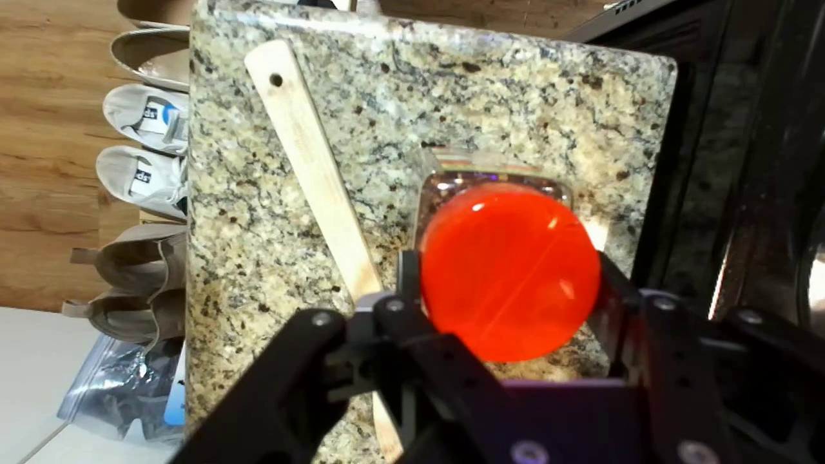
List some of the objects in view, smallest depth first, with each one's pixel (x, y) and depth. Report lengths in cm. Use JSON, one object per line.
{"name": "wooden spatula", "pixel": [272, 67], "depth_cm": 25.9}
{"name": "beige flat shoe", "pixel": [156, 57], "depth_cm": 61.4}
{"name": "white sneaker", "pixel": [155, 118], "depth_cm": 62.0}
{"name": "beige flat shoe", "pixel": [147, 260], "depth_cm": 62.6}
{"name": "beige flat shoe", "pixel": [120, 314], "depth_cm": 63.0}
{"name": "clear plastic bag", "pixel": [119, 386], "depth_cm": 63.1}
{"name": "white sneaker", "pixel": [153, 182], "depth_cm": 64.4}

